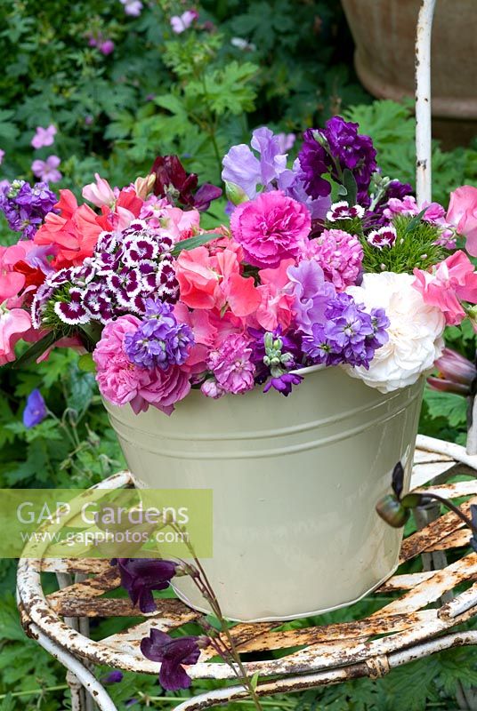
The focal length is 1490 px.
* **the white rose near (401, 331) camera depth:** 1.15 m
* **the pink carnation near (270, 228) z-depth:** 1.17 m
* **depth at the metal bucket near (284, 488):** 1.20 m
* **dist the pink carnation near (270, 228) to the metal bucket near (284, 488):** 0.21 m
* **camera range to the lilac stock flower near (336, 156):** 1.22 m
* **the surface at (335, 427) → the white rose near (401, 331) length:** 0.10 m
* **viewer distance to the surface at (186, 460):** 1.21 m
* **camera depth of the surface at (335, 427):** 1.20 m
